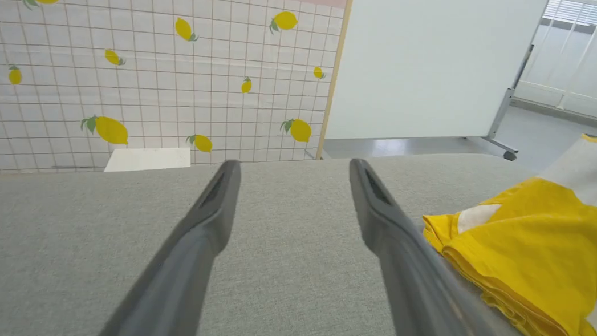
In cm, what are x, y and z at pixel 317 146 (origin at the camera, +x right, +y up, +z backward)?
(6.8, 8.0, -103.3)

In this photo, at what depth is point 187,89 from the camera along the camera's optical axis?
2.562 ft

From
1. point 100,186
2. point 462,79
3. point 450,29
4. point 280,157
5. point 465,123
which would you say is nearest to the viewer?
point 100,186

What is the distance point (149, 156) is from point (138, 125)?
0.315 feet

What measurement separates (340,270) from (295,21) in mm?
736

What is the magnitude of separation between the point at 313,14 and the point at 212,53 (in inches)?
12.58

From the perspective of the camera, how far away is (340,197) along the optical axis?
0.381m

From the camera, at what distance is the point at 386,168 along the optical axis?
1.618ft

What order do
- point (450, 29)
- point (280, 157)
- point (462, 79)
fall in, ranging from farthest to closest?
point (462, 79)
point (450, 29)
point (280, 157)

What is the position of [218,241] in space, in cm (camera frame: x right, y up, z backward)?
(-2.4, -2.2, -8.4)

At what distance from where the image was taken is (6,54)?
1.924 feet

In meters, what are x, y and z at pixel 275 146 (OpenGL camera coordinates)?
(-0.084, 0.079, -0.981)

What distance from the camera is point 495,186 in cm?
49.1

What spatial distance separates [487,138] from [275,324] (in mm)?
1850

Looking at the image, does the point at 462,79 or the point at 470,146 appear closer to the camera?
the point at 462,79

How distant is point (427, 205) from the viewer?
15.55 inches

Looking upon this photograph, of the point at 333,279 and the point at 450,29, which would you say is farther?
the point at 450,29

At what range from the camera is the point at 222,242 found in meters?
0.086

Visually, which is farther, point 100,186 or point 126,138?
point 126,138

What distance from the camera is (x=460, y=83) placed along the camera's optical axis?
138.8 centimetres

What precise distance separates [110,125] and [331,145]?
0.869 meters

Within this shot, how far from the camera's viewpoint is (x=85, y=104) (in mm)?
707

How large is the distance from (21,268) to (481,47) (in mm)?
1698
